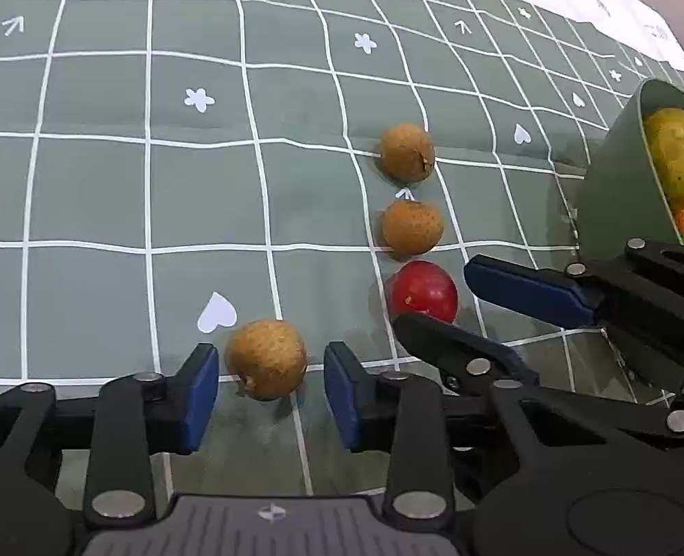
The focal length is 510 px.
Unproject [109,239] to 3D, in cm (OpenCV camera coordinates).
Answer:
(-8.5, -1.3, 17.5)

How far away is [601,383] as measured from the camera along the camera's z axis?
24.2cm

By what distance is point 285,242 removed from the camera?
205 millimetres

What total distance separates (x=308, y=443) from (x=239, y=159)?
11.9 cm

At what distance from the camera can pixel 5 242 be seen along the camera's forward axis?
15.6 cm

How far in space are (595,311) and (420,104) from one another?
156 millimetres

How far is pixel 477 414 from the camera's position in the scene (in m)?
0.10

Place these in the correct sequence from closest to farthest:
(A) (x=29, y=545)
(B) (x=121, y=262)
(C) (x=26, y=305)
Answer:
1. (A) (x=29, y=545)
2. (C) (x=26, y=305)
3. (B) (x=121, y=262)

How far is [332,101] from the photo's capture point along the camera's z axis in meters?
0.24

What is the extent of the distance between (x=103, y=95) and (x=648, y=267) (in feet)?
0.75

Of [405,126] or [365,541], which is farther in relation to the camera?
[405,126]

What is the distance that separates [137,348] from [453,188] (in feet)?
0.56

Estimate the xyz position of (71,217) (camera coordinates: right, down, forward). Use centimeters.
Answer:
(-10.0, -2.1, 17.1)

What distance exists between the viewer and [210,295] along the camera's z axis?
0.604 ft

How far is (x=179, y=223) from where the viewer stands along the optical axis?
0.19m

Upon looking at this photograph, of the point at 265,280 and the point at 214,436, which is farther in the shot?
the point at 265,280

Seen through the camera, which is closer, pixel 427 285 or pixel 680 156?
pixel 427 285

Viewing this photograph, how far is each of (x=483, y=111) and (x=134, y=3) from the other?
0.678 ft

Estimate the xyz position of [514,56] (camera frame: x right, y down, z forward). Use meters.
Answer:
(0.131, -0.157, 0.335)

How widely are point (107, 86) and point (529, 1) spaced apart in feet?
1.27

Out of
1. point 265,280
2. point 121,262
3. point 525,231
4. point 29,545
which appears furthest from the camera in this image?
point 525,231

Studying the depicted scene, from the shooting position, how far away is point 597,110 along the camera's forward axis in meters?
0.36

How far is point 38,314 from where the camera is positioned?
0.506ft
